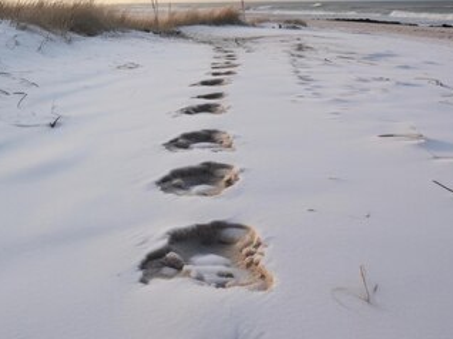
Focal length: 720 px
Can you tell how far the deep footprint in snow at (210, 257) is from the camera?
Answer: 1.54 m
